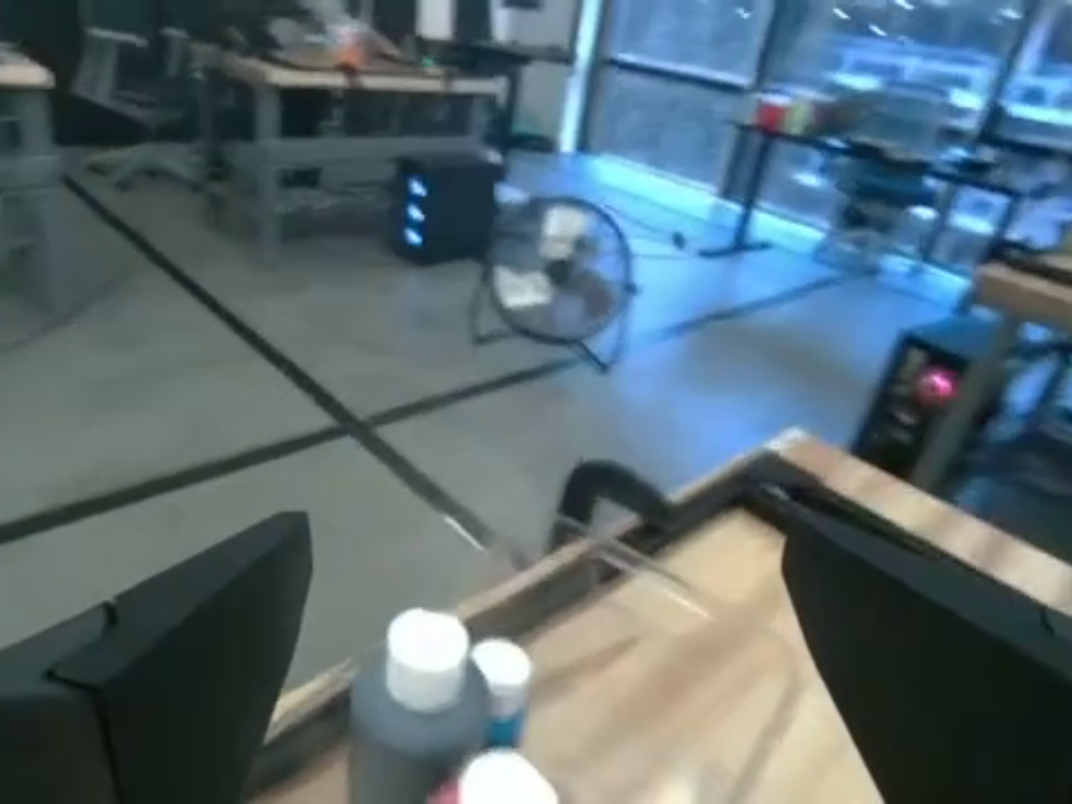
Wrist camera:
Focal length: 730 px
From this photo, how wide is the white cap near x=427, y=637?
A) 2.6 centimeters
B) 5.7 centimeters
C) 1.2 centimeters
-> A
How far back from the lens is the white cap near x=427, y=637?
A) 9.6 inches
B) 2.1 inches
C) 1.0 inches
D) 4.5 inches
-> A
